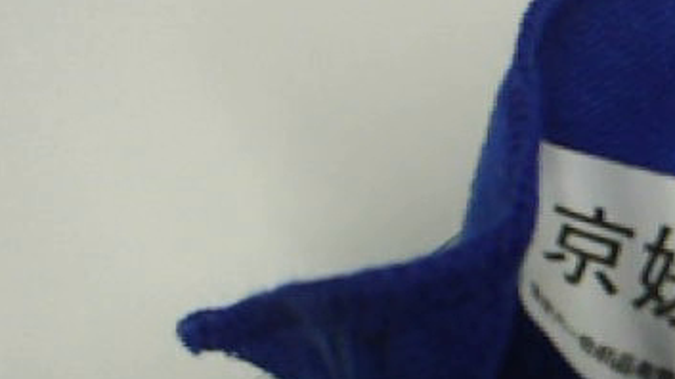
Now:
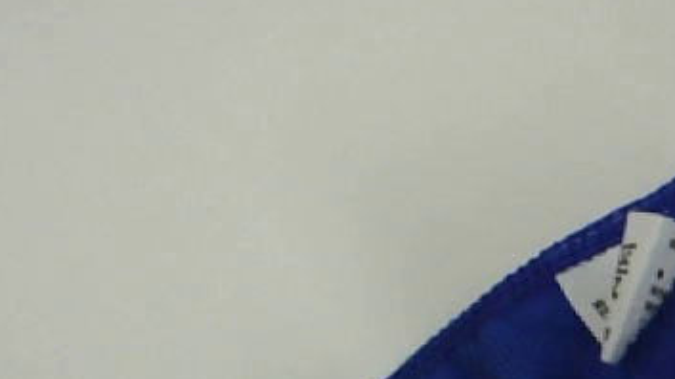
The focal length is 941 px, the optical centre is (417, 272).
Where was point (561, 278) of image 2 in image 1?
moved
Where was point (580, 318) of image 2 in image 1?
moved
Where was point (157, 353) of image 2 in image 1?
out of view
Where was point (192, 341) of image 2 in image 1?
out of view
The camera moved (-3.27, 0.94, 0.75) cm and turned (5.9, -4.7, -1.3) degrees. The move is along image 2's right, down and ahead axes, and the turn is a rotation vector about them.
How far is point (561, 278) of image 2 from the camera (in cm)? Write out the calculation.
In image 1: it moved, so can't triangulate
Depth by eye ≈ 18.0 cm
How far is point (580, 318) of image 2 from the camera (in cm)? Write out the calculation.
In image 1: it moved, so can't triangulate
Depth by eye ≈ 17.6 cm
